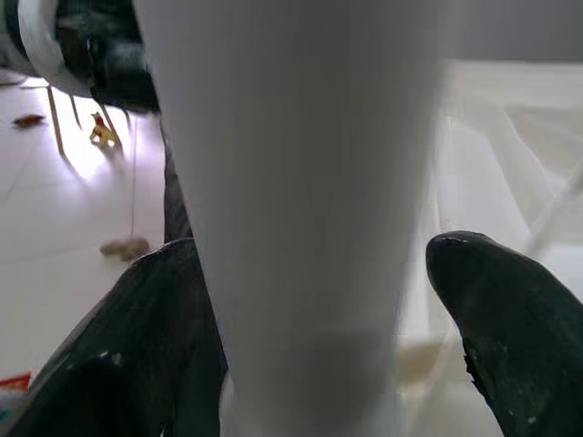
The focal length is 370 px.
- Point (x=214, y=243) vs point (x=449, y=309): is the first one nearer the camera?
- yes
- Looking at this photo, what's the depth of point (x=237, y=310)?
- Its depth is about 3.1 inches.
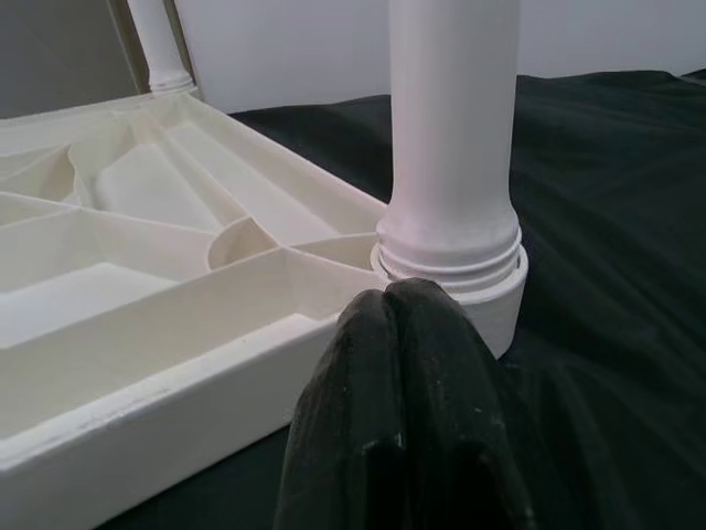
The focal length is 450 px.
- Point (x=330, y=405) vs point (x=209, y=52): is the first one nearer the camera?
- yes
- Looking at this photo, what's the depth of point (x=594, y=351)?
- Its depth is about 6.1 inches.
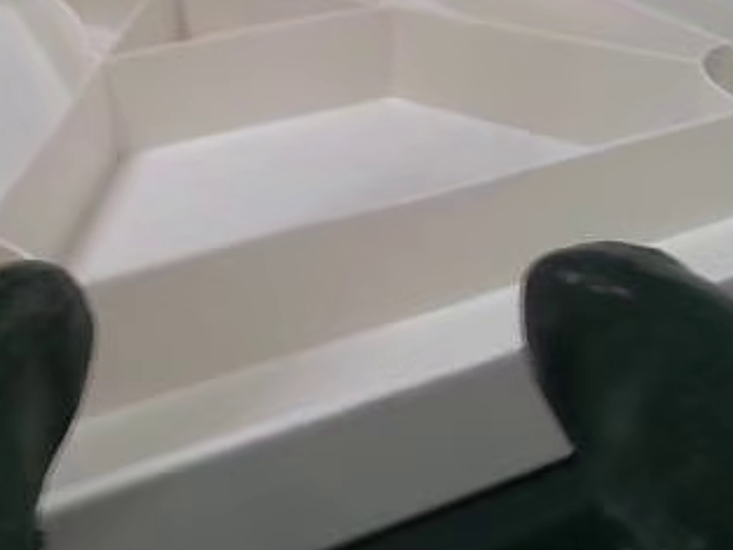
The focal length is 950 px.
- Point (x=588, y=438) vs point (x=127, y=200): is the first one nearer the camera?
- yes
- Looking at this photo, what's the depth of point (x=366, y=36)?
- Its depth is about 10.0 inches.
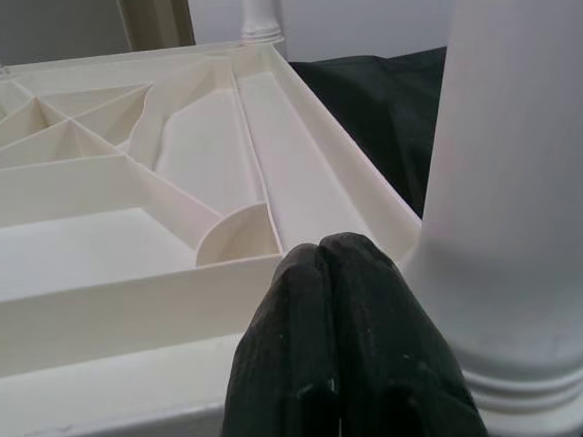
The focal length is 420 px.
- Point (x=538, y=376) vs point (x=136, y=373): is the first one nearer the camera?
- yes
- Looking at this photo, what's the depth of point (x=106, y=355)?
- Its depth is about 5.3 inches.
